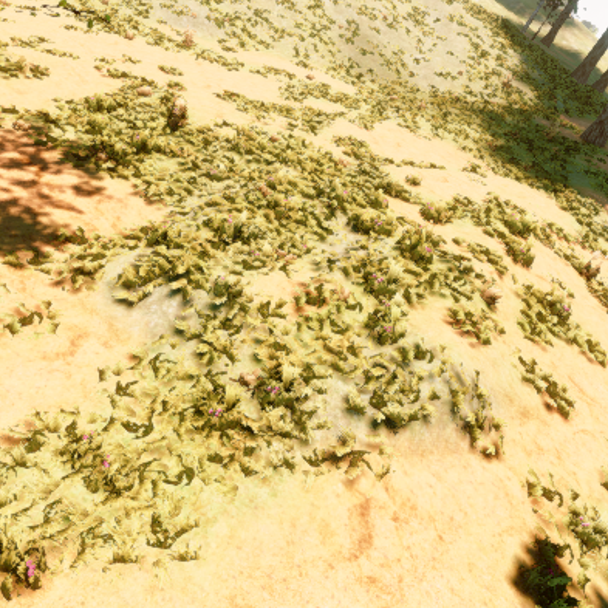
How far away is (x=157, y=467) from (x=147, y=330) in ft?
7.56

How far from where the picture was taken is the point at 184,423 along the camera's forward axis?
241 inches

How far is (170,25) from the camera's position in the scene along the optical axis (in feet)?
67.7

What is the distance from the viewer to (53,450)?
17.9 ft

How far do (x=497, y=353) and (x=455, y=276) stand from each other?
5.64 feet

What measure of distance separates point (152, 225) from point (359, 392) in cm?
543

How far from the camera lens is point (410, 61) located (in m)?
25.1

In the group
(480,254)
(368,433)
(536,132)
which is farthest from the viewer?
(536,132)

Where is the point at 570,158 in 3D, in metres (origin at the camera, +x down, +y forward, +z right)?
(-6.01, 19.55, 10.89)

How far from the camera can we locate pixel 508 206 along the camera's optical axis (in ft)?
43.4

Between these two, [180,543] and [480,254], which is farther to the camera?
[480,254]

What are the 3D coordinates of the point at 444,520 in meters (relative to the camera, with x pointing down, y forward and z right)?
(2.43, 5.96, 1.62)

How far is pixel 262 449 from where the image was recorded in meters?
6.09

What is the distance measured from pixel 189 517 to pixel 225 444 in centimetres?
98

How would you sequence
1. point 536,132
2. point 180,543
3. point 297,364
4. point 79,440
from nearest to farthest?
point 180,543, point 79,440, point 297,364, point 536,132

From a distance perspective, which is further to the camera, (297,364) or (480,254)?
(480,254)

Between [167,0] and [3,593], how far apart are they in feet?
79.1

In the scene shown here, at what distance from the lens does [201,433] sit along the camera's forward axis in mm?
6146

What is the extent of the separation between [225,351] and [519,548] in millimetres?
4299

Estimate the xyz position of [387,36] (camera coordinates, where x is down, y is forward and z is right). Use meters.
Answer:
(-14.46, 25.14, 4.52)

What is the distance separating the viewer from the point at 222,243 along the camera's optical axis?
8892mm

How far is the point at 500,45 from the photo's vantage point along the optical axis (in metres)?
27.5

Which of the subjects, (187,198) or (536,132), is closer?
(187,198)
